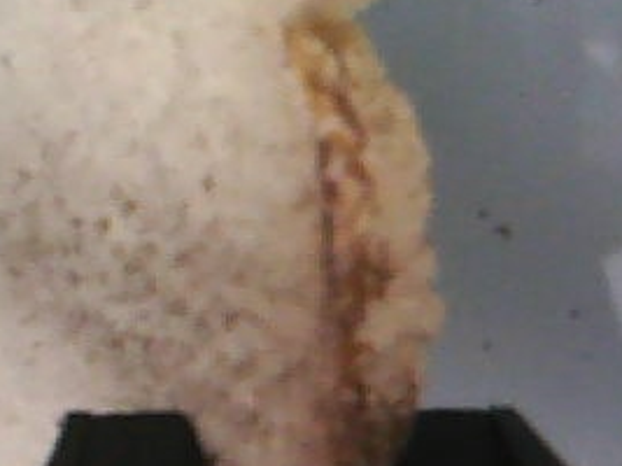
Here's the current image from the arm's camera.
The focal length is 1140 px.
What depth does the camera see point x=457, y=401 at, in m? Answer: Roughly 0.143 m.
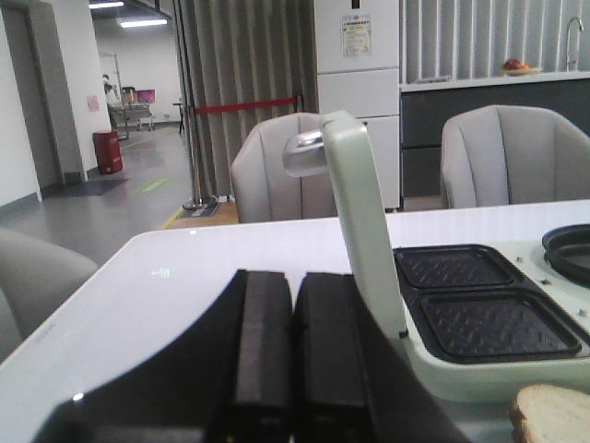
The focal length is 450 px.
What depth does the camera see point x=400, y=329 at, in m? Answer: Roughly 0.349 m.
